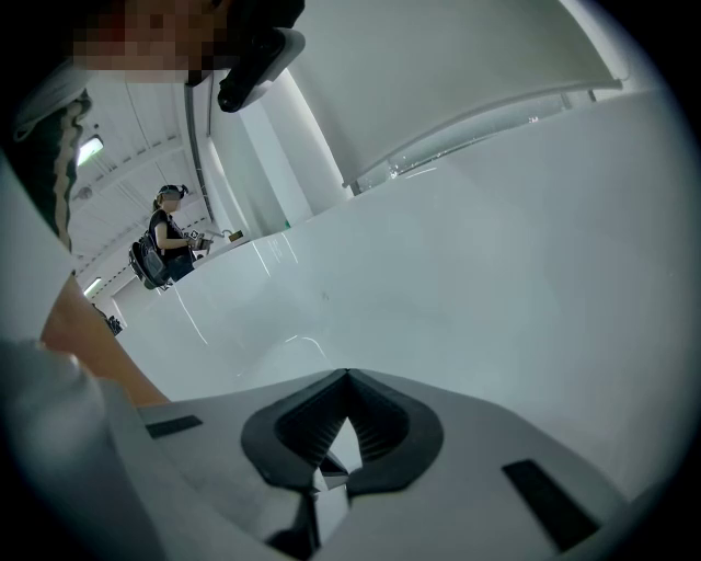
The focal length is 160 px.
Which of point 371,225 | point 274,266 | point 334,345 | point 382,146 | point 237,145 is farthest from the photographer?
point 237,145

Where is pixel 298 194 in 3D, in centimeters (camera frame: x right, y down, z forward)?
(-16.8, -28.4, 47.7)

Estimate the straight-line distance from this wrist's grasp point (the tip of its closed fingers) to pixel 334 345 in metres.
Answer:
0.42

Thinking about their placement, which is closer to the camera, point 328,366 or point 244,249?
point 328,366

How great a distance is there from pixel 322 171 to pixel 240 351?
80.0 centimetres

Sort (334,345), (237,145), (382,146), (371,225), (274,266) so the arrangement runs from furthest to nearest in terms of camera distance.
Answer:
(237,145) → (274,266) → (334,345) → (382,146) → (371,225)

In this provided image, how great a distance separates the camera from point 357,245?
0.30 metres

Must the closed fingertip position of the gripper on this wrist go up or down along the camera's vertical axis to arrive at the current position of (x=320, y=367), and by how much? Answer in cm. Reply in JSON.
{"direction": "down", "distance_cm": 20.7}

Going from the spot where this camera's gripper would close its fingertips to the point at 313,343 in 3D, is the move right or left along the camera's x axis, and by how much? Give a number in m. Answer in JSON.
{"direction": "left", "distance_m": 0.131}

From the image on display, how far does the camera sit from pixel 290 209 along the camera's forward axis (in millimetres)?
553

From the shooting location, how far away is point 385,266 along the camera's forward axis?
28.5 centimetres

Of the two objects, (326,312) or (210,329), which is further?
(210,329)

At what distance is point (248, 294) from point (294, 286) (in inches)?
12.00

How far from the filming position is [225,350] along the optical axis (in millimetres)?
606

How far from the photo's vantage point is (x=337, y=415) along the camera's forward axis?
0.09m

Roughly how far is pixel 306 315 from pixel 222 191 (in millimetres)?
1898

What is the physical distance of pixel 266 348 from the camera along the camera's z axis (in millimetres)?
665

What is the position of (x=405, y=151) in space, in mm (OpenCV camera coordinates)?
(139, -338, 347)

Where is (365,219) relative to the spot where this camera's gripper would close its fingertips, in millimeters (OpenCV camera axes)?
(30, -161, 160)

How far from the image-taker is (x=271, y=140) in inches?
16.45

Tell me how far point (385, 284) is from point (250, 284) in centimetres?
67.4

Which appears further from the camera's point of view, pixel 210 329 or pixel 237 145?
pixel 237 145

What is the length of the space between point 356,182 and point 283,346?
0.69 meters

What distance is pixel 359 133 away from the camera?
393 millimetres

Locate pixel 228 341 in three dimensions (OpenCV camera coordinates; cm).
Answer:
(-55.6, 26.0, 62.8)

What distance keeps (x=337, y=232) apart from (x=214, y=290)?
729mm

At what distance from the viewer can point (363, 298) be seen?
1.163 ft
